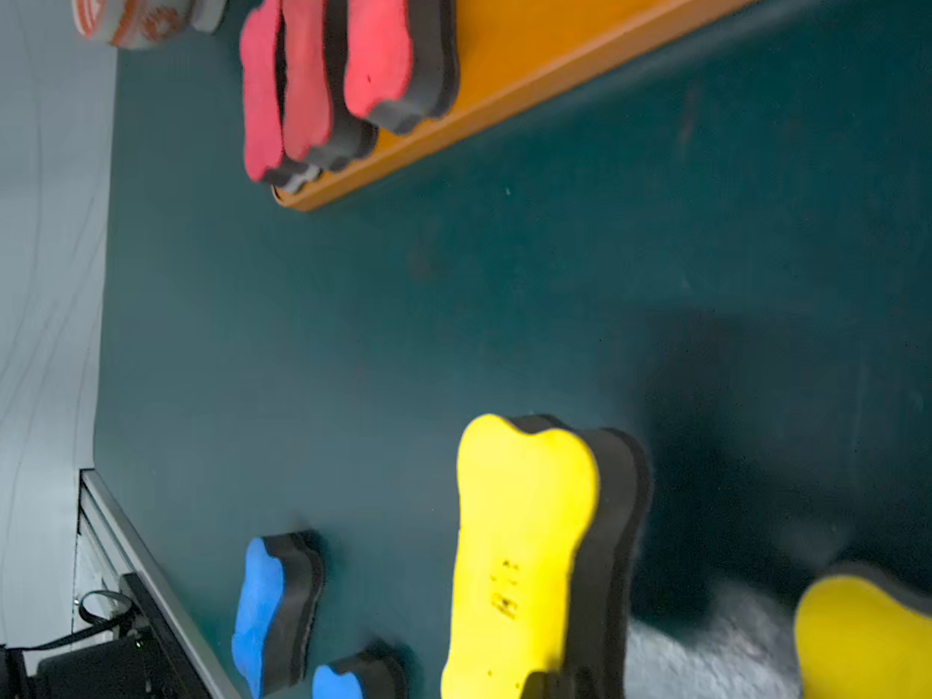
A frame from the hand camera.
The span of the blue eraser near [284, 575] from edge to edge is 0.037 m.
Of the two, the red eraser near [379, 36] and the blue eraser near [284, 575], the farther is the blue eraser.
